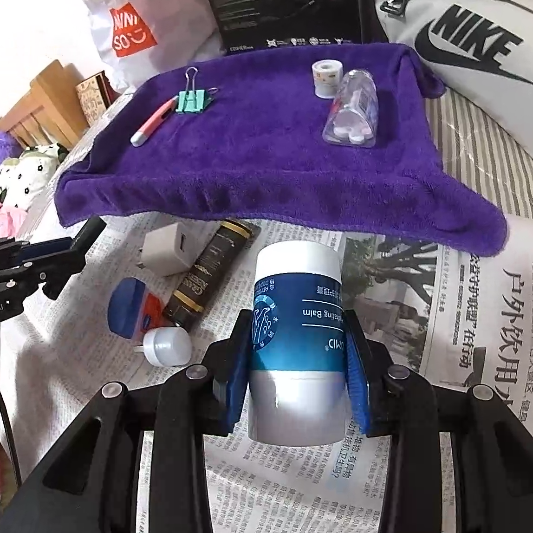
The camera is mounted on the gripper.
Prompt: What's the camera depth reading for the small white cap seen at <166, 347> in inches? Roughly is fine. Answer in JSON.
Response: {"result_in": 5}

Prompt: Say which is nearer to the lens: the newspaper seen at <396, 293> or the blue-and-white balm jar seen at <297, 360>. Answer in JSON.
Response: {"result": "blue-and-white balm jar"}

Prompt: Depth to the small white tape roll seen at <326, 70>, please. Use inches. Roughly is fine. Answer in JSON.
Response: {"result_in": 9}

